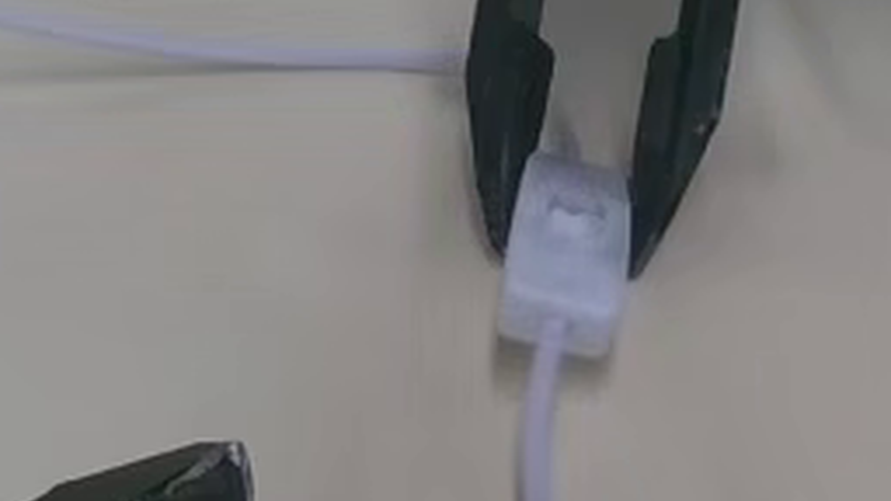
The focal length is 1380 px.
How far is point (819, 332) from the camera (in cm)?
28.9
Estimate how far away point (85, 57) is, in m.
0.39
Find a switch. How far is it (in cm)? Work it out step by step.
Position in the image: (562, 269)
Opposite edges: (509, 242), (624, 269)
Apparent span = √((624 - 509)² + (269 - 242)²) = 118 px
Physical span ≈ 2.5 cm
Depth = focal length × physical span / apparent span = 1380 × 2.5 / 118 = 29.2 cm
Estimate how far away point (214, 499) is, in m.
0.09
